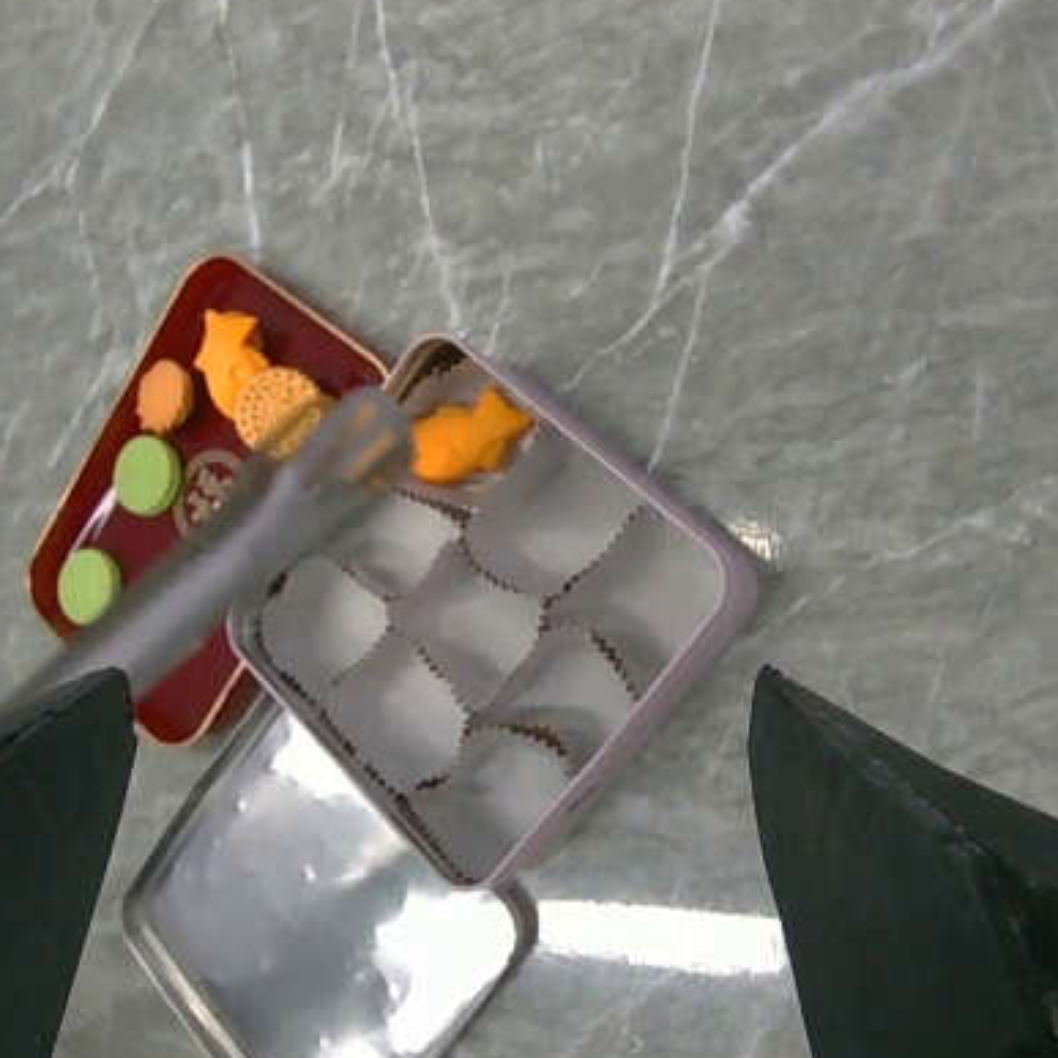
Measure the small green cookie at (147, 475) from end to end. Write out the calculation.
Physical size ≈ 4.5 cm
Edge pixels: (147, 436), (147, 515)
Size in pixels = 515 − 436 = 79 px
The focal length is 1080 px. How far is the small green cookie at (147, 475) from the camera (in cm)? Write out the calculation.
Depth = focal length × physical size ÷ size in pixels = 1080 × 4.5 ÷ 79 = 61.5 cm
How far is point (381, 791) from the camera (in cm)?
48.8
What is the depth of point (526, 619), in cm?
47.7
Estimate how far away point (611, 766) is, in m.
0.46
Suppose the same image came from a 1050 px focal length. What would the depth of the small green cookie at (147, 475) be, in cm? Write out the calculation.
Depth = focal length × physical size ÷ size in pixels = 1050 × 4.5 ÷ 79 = 59.8 cm
